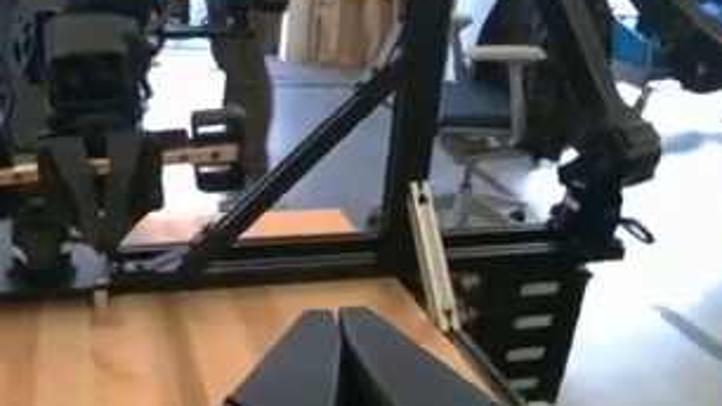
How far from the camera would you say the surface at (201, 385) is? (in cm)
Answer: That's 59.7 cm.
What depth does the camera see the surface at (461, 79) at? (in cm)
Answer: Roughly 287.1 cm.
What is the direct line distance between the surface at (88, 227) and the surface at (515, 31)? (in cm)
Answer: Straight line: 236.5 cm.
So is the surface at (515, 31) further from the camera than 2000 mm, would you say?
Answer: yes
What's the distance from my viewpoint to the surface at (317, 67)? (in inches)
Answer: 183.6 in, roughly.
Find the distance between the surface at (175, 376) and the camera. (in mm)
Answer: Estimated at 603 mm.
